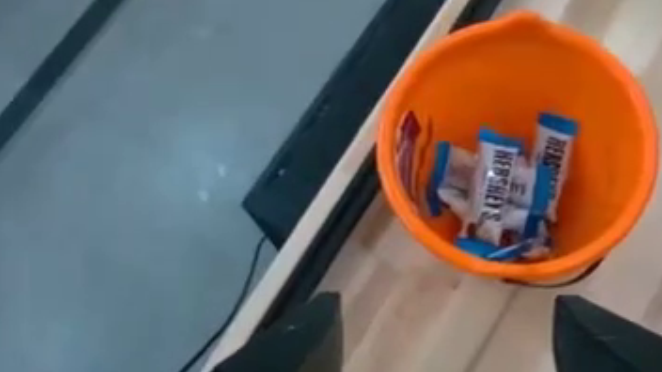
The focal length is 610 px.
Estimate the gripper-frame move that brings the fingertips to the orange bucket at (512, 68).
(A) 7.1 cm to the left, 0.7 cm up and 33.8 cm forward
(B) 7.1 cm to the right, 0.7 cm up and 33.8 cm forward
B
